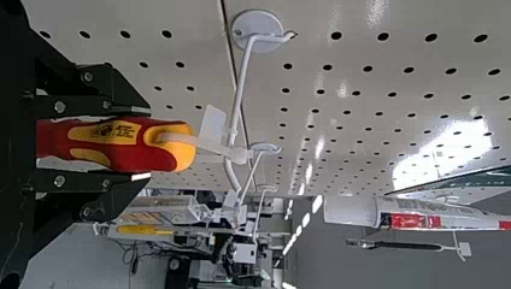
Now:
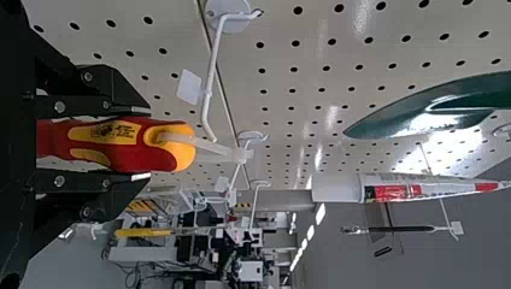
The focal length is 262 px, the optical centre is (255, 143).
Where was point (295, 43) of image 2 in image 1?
[327, 68]
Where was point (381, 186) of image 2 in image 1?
[398, 213]
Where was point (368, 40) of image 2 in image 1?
[408, 70]
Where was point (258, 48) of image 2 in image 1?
[285, 69]
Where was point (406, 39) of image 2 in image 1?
[451, 71]
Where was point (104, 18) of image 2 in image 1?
[118, 29]
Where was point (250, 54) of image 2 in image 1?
[275, 74]
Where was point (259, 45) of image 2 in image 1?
[287, 66]
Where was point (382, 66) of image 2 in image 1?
[417, 95]
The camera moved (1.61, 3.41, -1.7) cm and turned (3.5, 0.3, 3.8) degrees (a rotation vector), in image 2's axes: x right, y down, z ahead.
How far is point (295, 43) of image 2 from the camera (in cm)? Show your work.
Match in image 1: (327, 68)
Lens distortion: small
With the camera's turn undone = (327, 68) rotated by (-3.5, -0.3, -3.8) degrees = (320, 81)
Disparity in y = 81 − 43 = 38 px
Pixels from centre = 81 − 143 = -62 px
Depth = (focal length × move down − pixels from centre × move ahead) ÷ disparity = (262 × 3.41 − (-62) × (-1.7)) ÷ 38 = (893.42 − 105.4) ÷ 38 = 788.02 ÷ 38 = 20.7 cm
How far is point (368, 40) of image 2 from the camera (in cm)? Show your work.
Match in image 1: (408, 70)
Lens distortion: small
With the camera's turn undone = (408, 70) rotated by (-3.5, -0.3, -3.8) degrees = (399, 77)
Disparity in y = 77 − 40 = 37 px
Pixels from centre = 77 − 143 = -66 px
Depth = (focal length × move down − pixels from centre × move ahead) ÷ disparity = (262 × 3.41 − (-66) × (-1.7)) ÷ 37 = (893.42 − 112.2) ÷ 37 = 781.22 ÷ 37 = 21.1 cm
